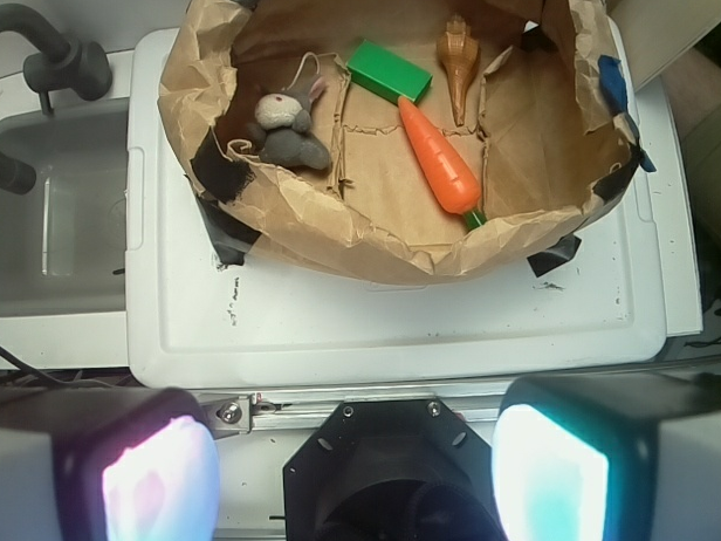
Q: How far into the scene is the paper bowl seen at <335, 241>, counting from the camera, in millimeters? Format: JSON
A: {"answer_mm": 169}
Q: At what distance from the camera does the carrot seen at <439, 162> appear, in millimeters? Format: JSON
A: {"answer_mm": 270}
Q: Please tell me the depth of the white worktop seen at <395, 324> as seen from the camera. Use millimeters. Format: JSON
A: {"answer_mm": 284}
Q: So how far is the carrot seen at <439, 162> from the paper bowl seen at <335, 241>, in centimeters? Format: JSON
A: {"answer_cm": 13.5}
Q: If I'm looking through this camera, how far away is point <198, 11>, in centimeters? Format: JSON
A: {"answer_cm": 19.2}
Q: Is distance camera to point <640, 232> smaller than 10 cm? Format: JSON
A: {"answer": false}
